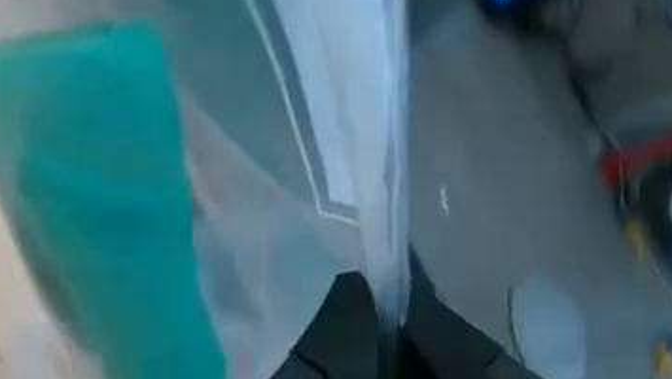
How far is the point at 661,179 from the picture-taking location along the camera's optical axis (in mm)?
3149

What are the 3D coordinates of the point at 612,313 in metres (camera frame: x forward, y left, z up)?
(2.699, -1.200, -0.541)

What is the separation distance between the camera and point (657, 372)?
2773 mm

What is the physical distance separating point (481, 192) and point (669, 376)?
4.506 ft

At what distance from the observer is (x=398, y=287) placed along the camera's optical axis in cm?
9.8

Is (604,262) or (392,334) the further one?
(604,262)

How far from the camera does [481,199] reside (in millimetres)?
2338

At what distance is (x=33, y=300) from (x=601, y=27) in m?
3.140

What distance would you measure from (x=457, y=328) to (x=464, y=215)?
220.1 centimetres

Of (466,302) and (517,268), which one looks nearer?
(466,302)

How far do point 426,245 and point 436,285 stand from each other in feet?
0.437

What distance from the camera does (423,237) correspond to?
80.12 inches

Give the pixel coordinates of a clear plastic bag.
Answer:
(275, 76)

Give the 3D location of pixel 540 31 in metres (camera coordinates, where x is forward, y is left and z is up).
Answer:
(3.140, -1.021, 0.790)

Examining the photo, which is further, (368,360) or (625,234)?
(625,234)

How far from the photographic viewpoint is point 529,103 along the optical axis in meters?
2.888

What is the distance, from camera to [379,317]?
8.8 centimetres

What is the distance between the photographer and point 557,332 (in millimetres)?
2351
